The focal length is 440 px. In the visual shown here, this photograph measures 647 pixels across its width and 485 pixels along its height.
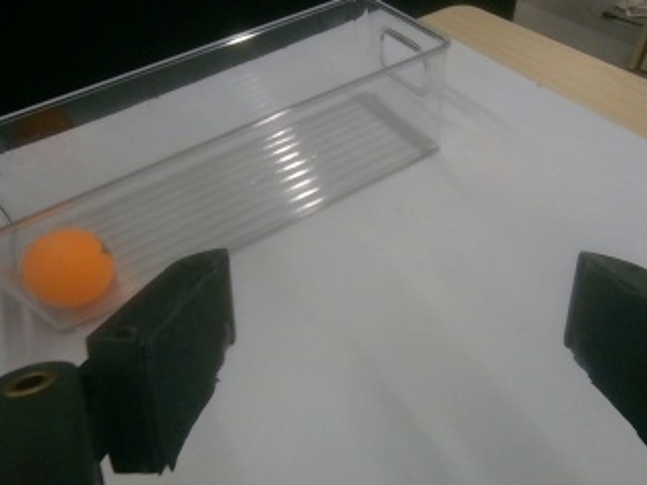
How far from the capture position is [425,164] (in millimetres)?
286

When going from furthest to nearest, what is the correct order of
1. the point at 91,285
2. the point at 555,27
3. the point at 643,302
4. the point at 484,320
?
the point at 555,27 → the point at 91,285 → the point at 484,320 → the point at 643,302

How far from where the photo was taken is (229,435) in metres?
0.192

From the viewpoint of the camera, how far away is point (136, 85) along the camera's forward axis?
0.266 m

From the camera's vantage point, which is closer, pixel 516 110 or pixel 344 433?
pixel 344 433

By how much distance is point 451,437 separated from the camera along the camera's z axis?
177 mm

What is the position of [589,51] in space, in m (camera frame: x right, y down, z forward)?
(1.005, -0.723, 1.573)

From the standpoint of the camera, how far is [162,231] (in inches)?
9.15

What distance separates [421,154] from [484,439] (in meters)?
0.180

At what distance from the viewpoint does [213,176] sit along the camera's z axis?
0.732ft

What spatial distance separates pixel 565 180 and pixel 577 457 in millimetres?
163

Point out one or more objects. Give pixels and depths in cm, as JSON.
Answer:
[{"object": "bin", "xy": [235, 130], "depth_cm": 21.2}]

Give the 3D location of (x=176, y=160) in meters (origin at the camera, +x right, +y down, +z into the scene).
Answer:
(-0.066, -0.037, 0.206)

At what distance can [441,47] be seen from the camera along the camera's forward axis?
0.234m

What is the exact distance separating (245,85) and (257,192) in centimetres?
9.5

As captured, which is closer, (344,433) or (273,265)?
(344,433)

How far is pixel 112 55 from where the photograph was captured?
88.0 cm

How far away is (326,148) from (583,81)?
10.14 inches
